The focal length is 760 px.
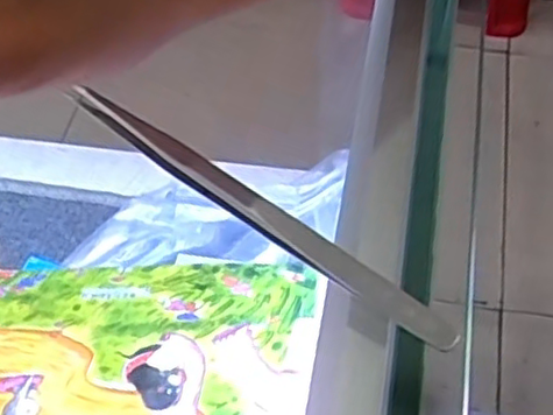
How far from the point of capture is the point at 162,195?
529 millimetres

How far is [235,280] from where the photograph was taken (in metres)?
0.35

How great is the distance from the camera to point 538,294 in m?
1.19

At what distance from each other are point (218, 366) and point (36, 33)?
20.1cm

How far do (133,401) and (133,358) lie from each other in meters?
0.02

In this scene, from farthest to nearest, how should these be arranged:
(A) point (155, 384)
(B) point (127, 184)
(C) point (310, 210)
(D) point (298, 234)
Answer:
(B) point (127, 184) > (C) point (310, 210) > (A) point (155, 384) > (D) point (298, 234)

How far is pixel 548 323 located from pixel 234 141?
80.1cm

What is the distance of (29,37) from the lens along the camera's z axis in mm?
155

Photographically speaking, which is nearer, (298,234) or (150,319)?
(298,234)

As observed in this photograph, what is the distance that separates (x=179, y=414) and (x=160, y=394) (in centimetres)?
1.3

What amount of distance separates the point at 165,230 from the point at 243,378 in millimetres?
196

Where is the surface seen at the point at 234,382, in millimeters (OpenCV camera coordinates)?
(-18, 74, 321)

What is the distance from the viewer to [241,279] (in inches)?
13.96

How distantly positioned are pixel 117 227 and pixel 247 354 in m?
0.20

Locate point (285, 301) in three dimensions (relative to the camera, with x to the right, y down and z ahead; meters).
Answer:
(0.004, 0.043, 0.345)

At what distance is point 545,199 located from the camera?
1296 millimetres

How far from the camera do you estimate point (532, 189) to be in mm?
1295

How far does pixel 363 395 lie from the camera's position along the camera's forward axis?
0.19 metres

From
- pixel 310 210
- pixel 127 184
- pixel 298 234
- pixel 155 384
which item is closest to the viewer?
pixel 298 234

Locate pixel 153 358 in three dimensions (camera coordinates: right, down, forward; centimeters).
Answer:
(-5.4, 6.6, 33.4)

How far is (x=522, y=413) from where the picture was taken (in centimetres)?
110.4

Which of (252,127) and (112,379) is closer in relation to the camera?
(112,379)

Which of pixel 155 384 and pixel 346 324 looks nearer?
pixel 346 324
